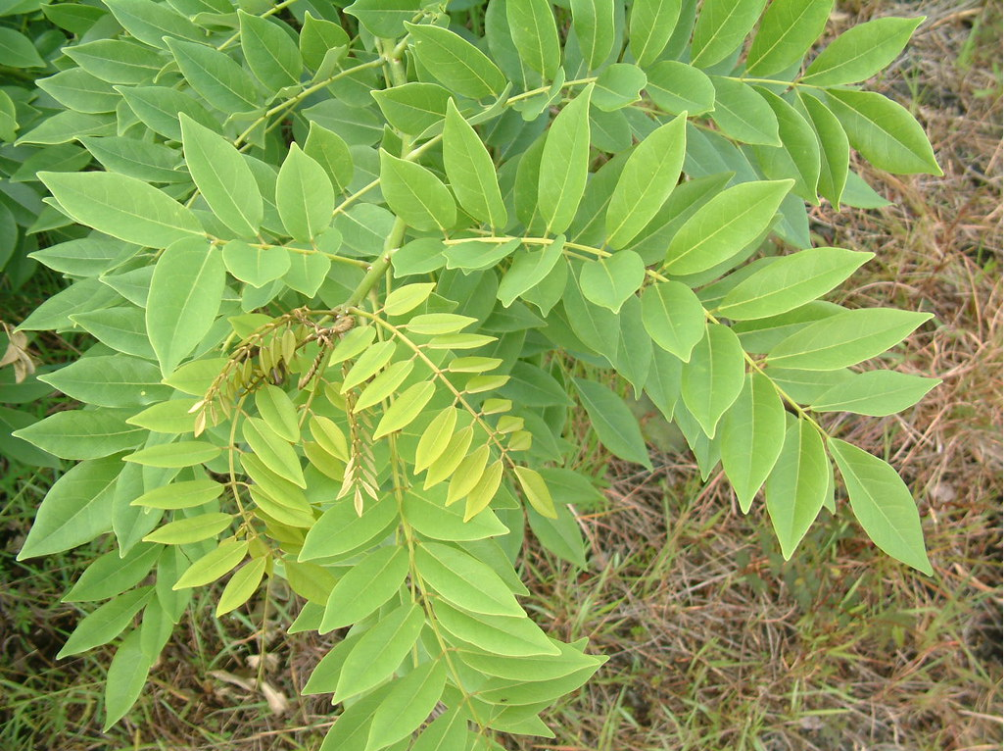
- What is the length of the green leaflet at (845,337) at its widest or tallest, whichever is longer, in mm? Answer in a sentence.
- I make the green leaflet at (845,337) about 72 millimeters.
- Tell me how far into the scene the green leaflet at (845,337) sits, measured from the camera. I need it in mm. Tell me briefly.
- Approximately 509 millimeters.
